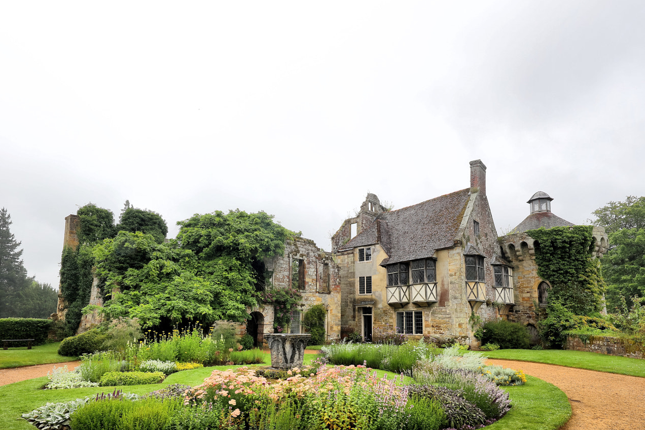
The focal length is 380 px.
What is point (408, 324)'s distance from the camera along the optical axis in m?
22.4

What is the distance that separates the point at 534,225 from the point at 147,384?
2647 cm

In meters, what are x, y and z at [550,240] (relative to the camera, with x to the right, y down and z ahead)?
(14.01, 1.74, 22.36)

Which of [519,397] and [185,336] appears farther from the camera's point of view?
[185,336]

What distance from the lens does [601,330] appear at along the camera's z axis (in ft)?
60.7

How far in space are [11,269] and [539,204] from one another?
56918mm

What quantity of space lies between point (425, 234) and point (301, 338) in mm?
14814

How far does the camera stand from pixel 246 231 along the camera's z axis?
809 inches

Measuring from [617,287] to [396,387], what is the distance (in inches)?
1138

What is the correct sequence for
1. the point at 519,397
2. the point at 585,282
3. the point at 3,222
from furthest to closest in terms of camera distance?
1. the point at 3,222
2. the point at 585,282
3. the point at 519,397

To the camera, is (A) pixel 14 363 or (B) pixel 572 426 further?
(A) pixel 14 363

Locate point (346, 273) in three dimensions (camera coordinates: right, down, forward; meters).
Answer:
(1.76, 4.37, 26.15)

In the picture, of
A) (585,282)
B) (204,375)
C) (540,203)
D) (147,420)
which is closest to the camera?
(147,420)

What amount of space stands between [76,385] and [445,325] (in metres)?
17.5

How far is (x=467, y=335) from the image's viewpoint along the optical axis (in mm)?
19711

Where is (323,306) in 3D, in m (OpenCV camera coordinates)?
(0.16, 6.02, 23.31)

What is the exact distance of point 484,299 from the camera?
817 inches

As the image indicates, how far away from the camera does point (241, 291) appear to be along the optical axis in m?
19.7

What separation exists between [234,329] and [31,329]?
43.0 feet

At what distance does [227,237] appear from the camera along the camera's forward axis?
20053mm

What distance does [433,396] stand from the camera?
22.3 ft

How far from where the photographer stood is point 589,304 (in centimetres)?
2059

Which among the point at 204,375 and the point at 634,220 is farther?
the point at 634,220
